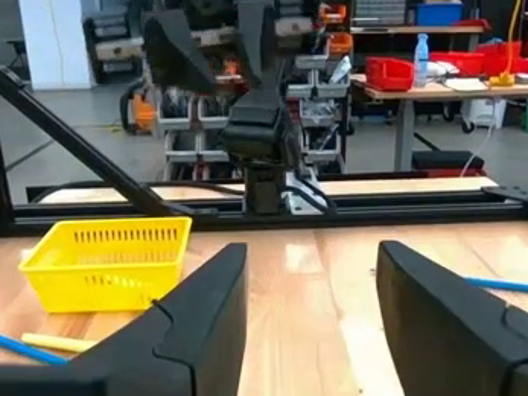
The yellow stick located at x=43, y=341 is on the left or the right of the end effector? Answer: left
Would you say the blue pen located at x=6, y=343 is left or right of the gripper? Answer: left
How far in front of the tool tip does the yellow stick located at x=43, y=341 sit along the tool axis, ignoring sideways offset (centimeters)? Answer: 25.5 cm
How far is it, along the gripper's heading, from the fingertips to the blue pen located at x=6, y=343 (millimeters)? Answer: 253 mm
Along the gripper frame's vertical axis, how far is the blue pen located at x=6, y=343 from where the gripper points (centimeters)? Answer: 23.3 cm down
